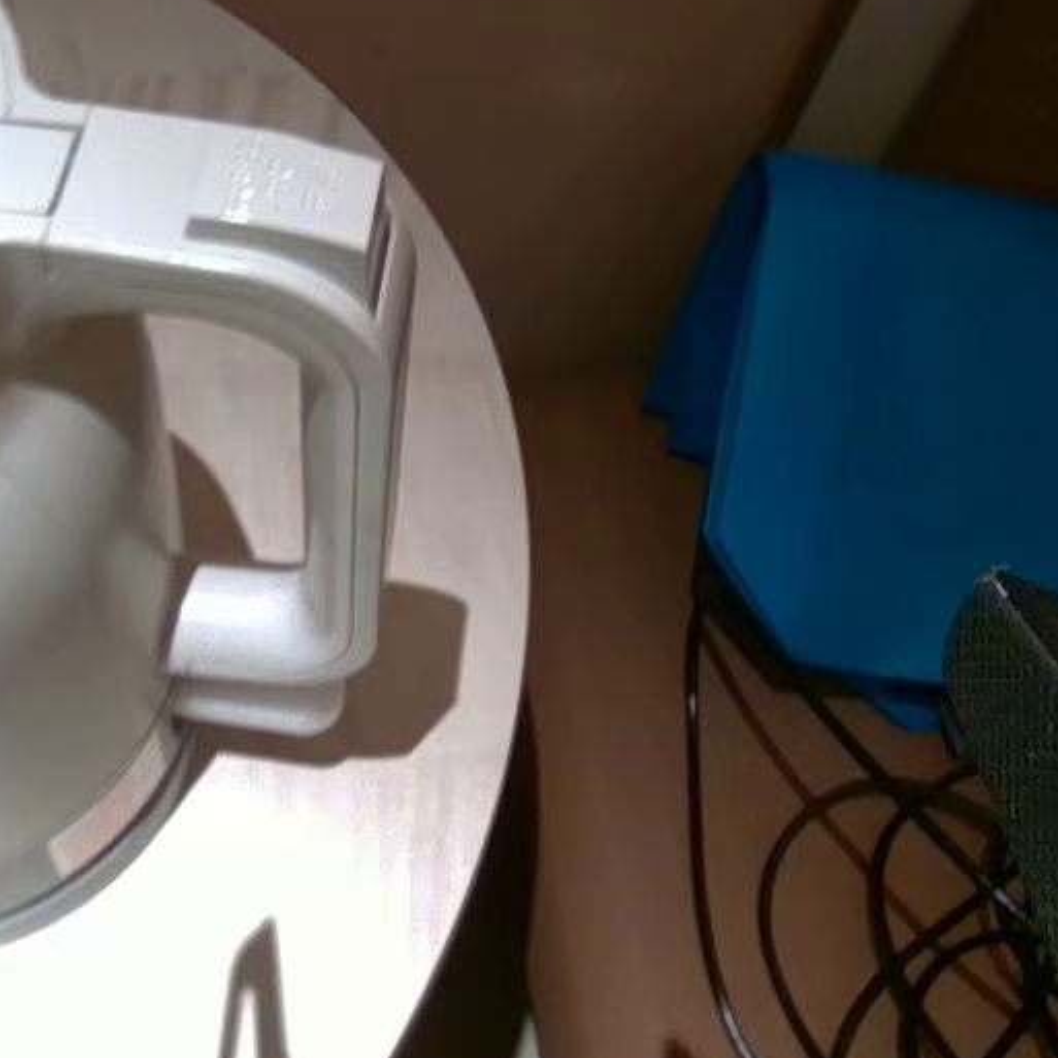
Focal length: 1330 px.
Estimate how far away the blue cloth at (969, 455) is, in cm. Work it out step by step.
Actual size ≈ 25.7 cm
Opposite edges: (910, 722), (1026, 203)
Size in pixels = √((1026 - 910)² + (722 - 203)²) = 532 px
Depth = focal length × actual size / size in pixels = 1330 × 25.7 / 532 = 64.2 cm
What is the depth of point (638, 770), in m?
0.66
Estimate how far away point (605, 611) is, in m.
0.70
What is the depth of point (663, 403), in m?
0.76
